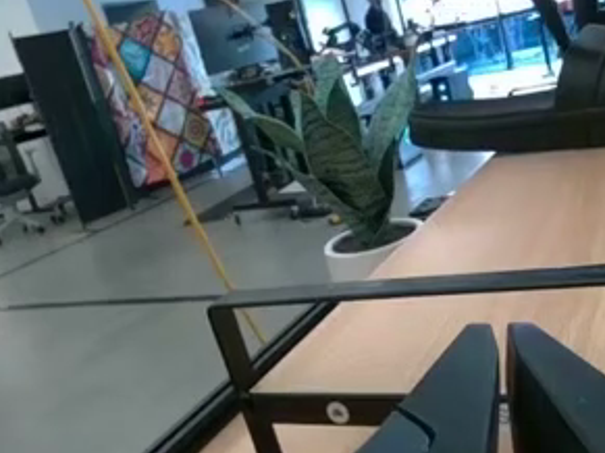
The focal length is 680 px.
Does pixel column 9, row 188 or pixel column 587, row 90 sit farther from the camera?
pixel column 9, row 188
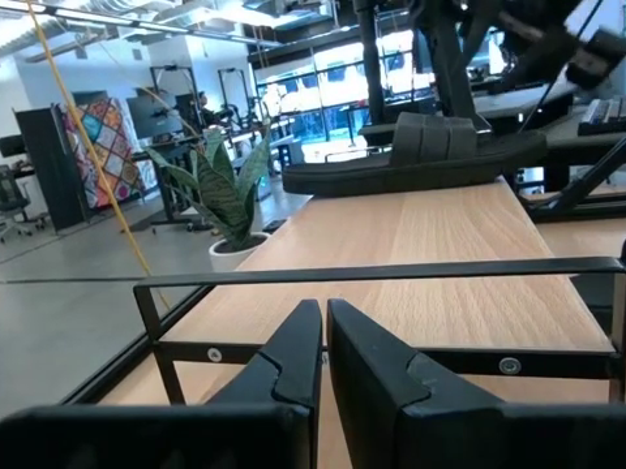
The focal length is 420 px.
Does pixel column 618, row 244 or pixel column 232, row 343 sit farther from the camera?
pixel column 618, row 244
